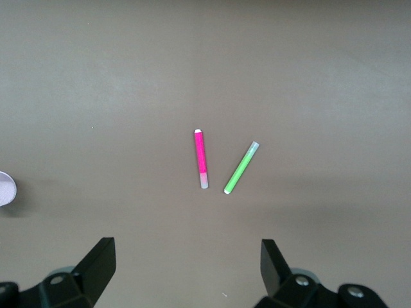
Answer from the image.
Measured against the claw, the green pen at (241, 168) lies right.
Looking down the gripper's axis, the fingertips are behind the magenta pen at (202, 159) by 15.3 inches.
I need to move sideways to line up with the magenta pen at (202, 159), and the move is 0.2 inches to the right.
